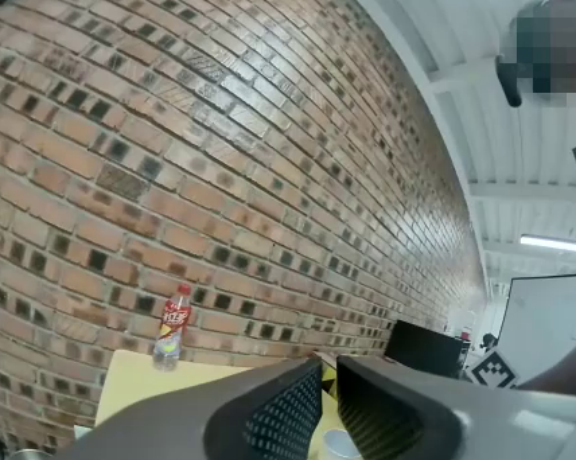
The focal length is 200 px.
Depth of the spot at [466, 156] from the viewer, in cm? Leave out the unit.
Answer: 177.9
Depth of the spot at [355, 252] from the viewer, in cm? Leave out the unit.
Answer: 79.4
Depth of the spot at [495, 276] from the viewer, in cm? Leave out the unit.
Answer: 271.8
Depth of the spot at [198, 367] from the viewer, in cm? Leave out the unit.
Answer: 47.0
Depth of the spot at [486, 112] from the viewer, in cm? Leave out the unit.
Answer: 122.2
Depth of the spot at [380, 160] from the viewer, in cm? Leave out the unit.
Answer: 85.7
